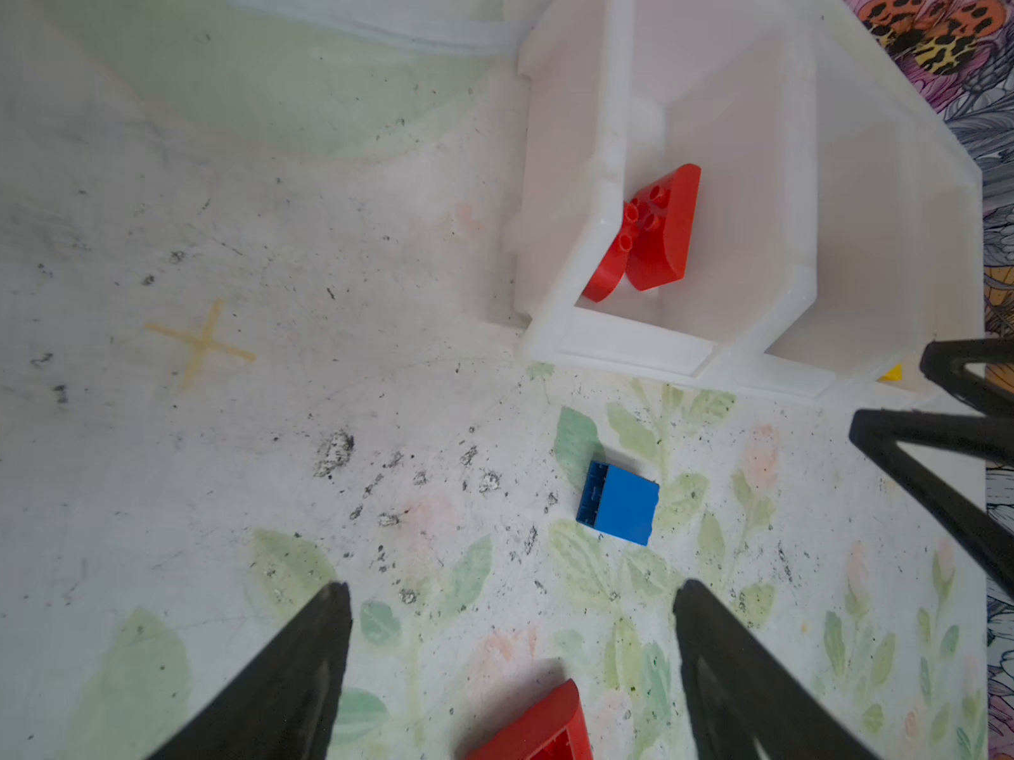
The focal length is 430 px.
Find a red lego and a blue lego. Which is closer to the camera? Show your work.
Red lego: pixel (549, 734), depth ≈ 18.1 cm
Blue lego: pixel (616, 508), depth ≈ 21.4 cm
Depths: 18.1 < 21.4
Closer to the camera: red lego
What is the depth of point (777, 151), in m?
0.201
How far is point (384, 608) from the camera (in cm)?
17.1
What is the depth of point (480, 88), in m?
0.208
